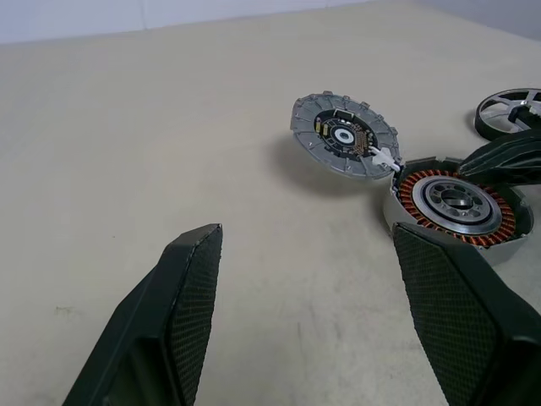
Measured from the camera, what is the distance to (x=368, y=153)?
0.789 ft

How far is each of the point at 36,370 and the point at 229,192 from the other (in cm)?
14.8

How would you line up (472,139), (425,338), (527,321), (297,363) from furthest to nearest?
(472,139) → (297,363) → (425,338) → (527,321)

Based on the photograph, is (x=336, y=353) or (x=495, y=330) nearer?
(x=495, y=330)

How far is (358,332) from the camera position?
0.573ft

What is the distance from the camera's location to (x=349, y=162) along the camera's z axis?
22.8 centimetres

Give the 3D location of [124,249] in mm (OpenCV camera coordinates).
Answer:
(-88, 27, 199)

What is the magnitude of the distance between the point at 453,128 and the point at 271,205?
211mm

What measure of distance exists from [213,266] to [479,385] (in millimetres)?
65

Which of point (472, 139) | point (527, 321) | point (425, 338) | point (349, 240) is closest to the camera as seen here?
point (527, 321)

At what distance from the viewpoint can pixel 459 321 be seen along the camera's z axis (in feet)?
0.23

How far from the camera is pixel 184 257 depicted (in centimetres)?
7.4

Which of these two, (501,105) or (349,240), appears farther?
(501,105)

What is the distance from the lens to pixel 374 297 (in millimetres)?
190

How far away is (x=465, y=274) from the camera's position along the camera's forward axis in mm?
68

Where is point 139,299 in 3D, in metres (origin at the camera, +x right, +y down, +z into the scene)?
(-0.026, 0.019, 0.065)

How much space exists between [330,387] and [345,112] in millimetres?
197

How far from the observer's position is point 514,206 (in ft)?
0.73

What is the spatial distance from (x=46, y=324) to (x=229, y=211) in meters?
0.12

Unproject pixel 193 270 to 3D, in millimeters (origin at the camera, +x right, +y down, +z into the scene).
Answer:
(-17, 14, 73)

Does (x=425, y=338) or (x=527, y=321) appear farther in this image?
(x=425, y=338)

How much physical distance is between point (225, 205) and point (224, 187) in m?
0.02

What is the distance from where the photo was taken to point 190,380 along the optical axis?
0.233 ft
